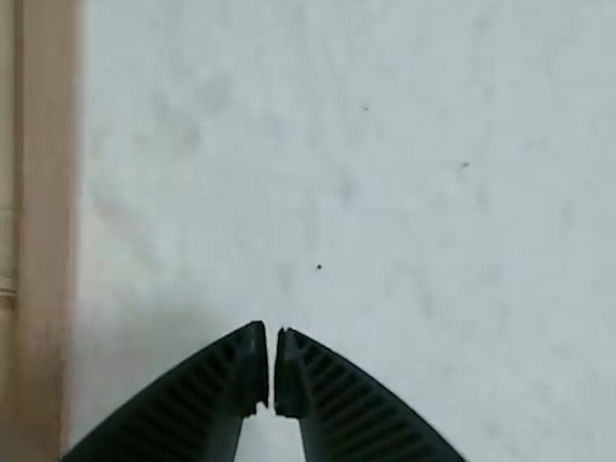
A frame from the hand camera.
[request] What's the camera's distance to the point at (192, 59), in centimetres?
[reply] roughly 15.9 centimetres
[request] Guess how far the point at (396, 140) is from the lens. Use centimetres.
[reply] roughly 16.3 centimetres
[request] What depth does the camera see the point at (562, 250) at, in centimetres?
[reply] roughly 16.5 centimetres
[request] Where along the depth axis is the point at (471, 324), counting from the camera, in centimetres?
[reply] roughly 15.7 centimetres
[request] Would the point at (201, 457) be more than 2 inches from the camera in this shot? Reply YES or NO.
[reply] YES
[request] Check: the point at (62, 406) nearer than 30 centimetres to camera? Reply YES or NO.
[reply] YES
